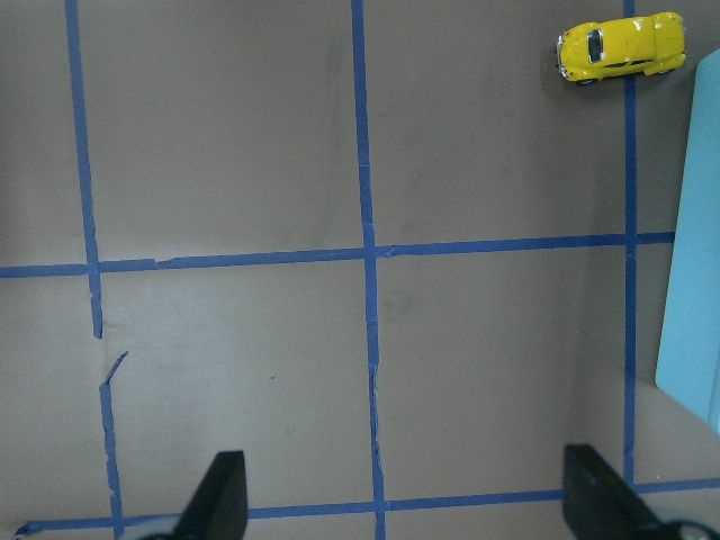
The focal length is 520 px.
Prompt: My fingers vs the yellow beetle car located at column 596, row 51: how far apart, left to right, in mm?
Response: right 179 millimetres

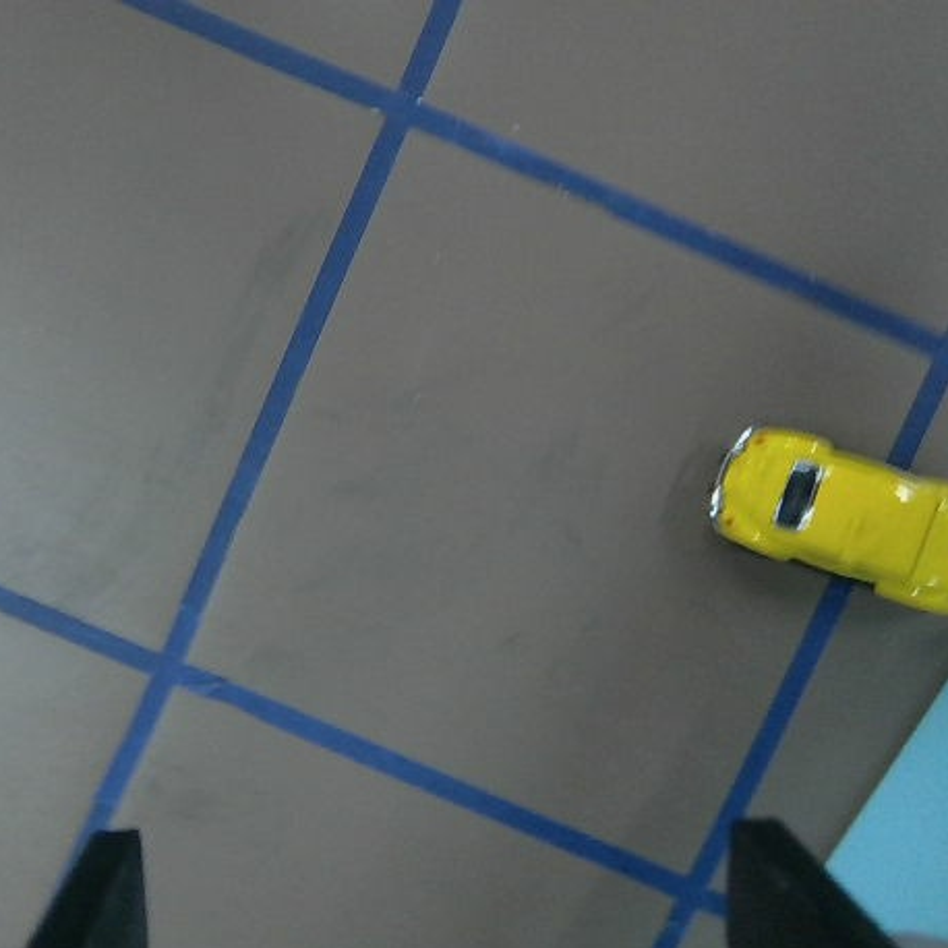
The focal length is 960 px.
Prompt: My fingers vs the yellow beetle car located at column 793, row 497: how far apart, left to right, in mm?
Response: right 148 millimetres

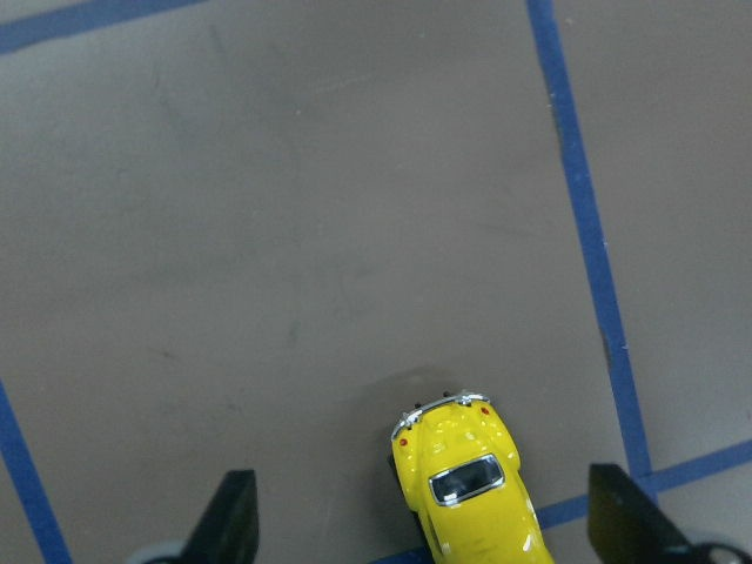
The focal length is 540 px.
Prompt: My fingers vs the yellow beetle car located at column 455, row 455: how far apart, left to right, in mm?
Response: right 16 millimetres

